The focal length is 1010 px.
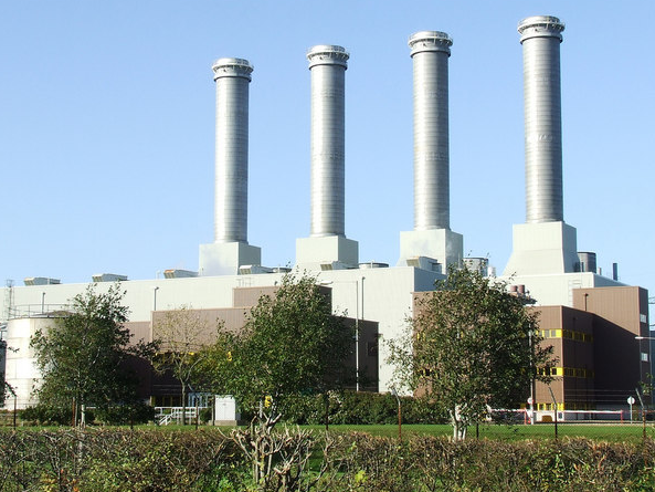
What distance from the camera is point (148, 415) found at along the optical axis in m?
72.7

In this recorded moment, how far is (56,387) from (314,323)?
13727 mm

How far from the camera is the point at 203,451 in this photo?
84.1 ft

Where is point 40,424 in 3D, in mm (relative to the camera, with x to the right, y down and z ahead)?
(-20341, 12600, 71371)

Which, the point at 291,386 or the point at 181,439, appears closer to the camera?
the point at 181,439

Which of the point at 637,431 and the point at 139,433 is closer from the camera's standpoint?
the point at 139,433

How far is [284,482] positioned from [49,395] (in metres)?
38.0

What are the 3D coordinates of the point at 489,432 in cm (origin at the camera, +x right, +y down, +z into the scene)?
(984, 1132, 6123)

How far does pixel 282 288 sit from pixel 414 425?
2968cm

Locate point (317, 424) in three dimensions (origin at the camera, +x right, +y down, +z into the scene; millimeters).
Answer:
(-760, 13603, 77181)

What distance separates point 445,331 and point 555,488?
1932 cm

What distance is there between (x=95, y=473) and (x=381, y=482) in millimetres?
6615

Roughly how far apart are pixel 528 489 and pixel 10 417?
61.3m

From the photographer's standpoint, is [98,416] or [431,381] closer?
[431,381]

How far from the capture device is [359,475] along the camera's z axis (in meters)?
18.8

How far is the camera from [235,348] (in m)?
52.3

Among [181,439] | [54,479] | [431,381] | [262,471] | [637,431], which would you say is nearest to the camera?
[262,471]

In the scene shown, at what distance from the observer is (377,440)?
2761 centimetres

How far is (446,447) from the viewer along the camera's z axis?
26.4 meters

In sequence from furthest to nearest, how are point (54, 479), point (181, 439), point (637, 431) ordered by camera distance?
1. point (637, 431)
2. point (181, 439)
3. point (54, 479)

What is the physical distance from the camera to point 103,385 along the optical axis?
52619 millimetres

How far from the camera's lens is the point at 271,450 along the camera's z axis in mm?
17432

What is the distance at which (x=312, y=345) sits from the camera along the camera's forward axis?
50.6 meters
